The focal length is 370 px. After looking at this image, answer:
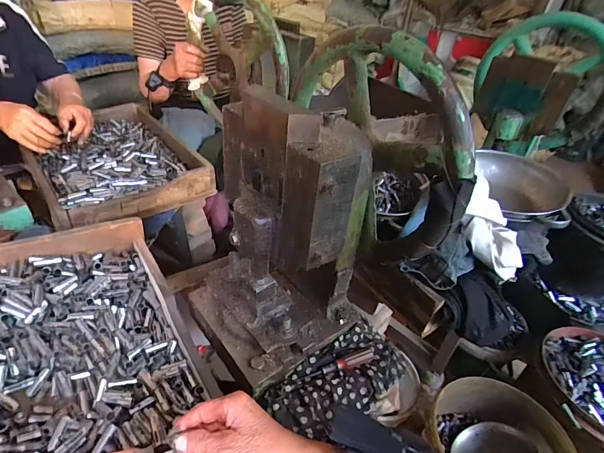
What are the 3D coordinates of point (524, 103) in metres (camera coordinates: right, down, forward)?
(0.511, -0.283, 0.842)

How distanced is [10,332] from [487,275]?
75.5 cm

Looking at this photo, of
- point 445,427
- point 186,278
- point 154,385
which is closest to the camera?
point 154,385

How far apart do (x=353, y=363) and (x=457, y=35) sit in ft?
7.349

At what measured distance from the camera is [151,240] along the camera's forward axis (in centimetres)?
88.4

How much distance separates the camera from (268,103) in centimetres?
38.8

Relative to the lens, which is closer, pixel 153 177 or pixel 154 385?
pixel 154 385

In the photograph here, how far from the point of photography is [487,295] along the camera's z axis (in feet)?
2.046

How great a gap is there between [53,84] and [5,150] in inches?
9.88

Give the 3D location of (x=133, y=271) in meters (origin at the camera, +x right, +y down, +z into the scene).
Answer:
(-0.291, 0.078, 0.631)

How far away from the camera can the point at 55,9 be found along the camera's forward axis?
1.288m

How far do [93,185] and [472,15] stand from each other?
2.164 meters

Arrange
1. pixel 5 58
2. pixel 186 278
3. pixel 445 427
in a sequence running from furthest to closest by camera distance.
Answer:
pixel 5 58, pixel 445 427, pixel 186 278

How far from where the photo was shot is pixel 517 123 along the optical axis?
2.930 feet

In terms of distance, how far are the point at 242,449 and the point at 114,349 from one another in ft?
0.949

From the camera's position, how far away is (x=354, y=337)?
59.9 cm

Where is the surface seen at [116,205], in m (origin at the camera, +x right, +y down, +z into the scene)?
(-0.371, -0.041, 0.733)

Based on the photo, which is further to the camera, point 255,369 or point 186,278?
point 186,278

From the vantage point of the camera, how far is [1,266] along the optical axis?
56.1 centimetres

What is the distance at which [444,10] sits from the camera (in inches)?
81.98

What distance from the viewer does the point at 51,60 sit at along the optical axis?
104.7cm

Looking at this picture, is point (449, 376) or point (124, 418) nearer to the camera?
point (124, 418)

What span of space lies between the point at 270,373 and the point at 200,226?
0.637m
